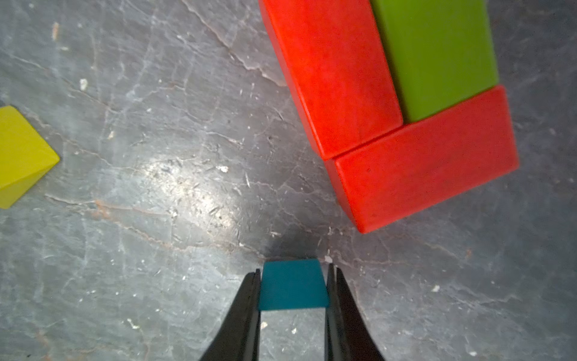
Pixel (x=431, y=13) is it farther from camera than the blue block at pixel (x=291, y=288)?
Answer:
No.
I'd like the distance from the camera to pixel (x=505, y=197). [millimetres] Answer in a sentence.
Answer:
From where the picture was taken, pixel (x=505, y=197) is about 106 millimetres away.
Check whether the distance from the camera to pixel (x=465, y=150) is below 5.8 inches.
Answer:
Yes.
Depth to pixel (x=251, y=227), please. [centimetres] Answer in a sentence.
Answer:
From the viewpoint of this photo, pixel (x=251, y=227) is 10.7 centimetres away.
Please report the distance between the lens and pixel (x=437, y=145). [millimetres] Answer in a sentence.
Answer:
Along the camera's viewing axis, pixel (x=437, y=145) is 70 millimetres out.
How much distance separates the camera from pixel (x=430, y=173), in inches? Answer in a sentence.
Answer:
The camera is separated from pixel (x=430, y=173) by 2.8 inches.
